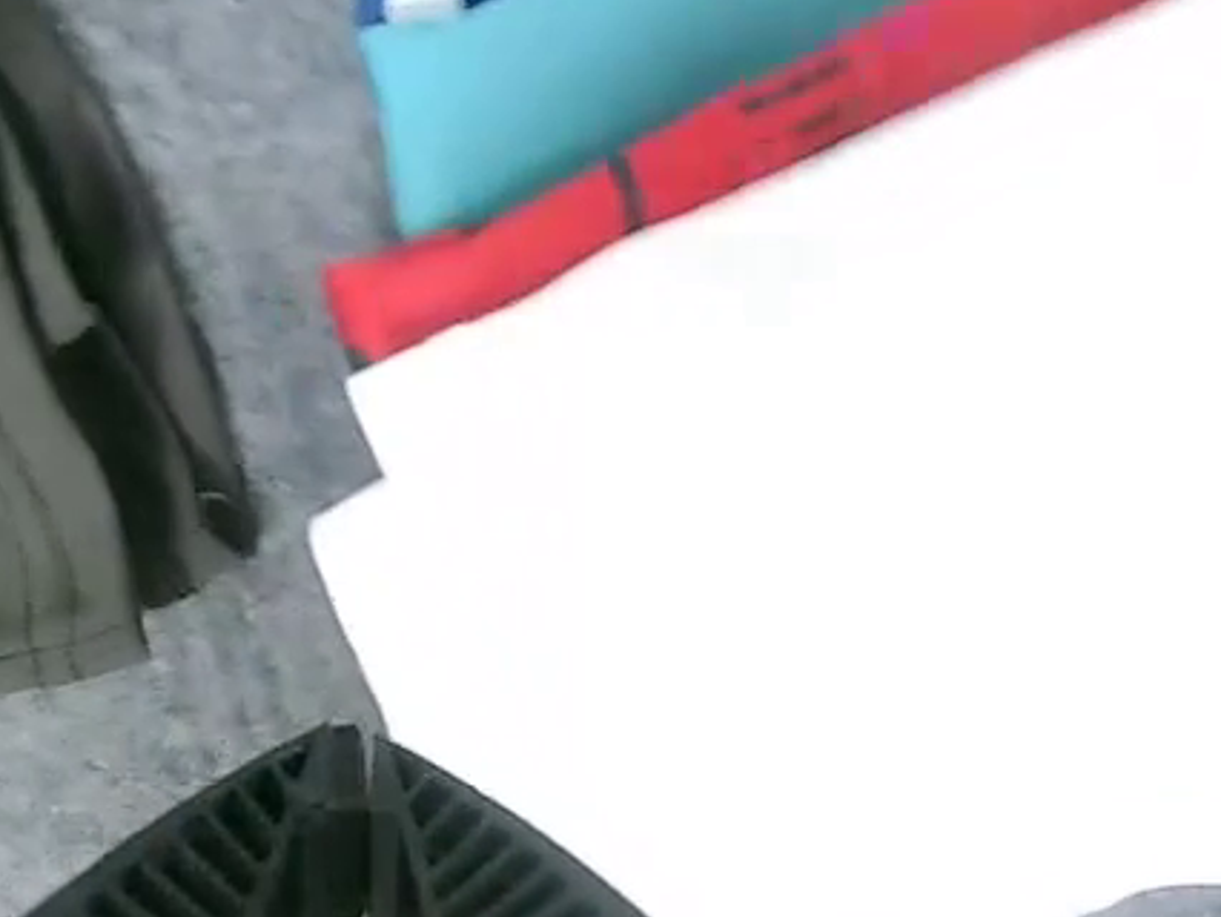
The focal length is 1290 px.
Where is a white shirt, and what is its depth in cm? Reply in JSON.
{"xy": [855, 586], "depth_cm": 18.8}
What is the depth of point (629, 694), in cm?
18.7
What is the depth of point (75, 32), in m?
0.224
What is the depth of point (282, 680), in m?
0.252
